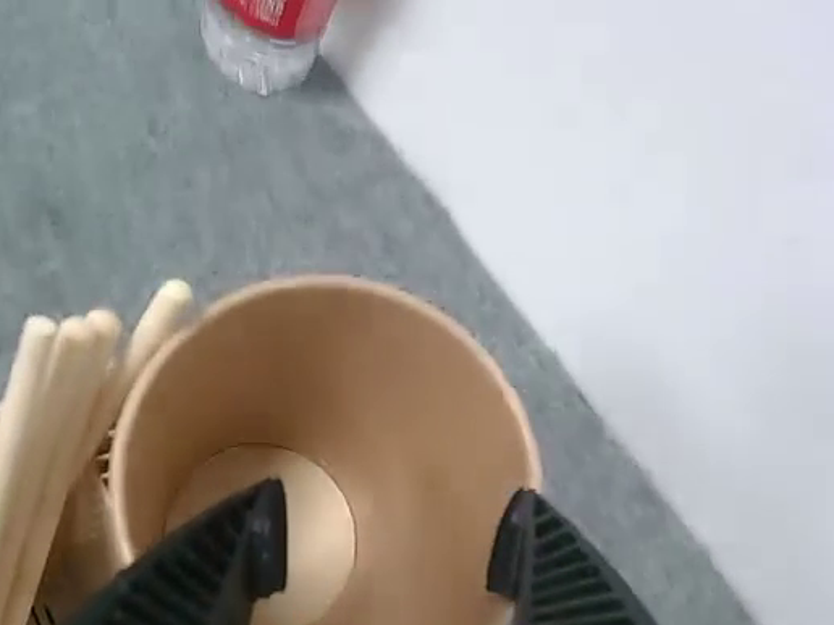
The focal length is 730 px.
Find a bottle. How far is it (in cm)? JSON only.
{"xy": [262, 41], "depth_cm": 37.0}
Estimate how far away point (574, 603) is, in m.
0.10
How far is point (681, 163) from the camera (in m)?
0.30
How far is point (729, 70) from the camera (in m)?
0.27
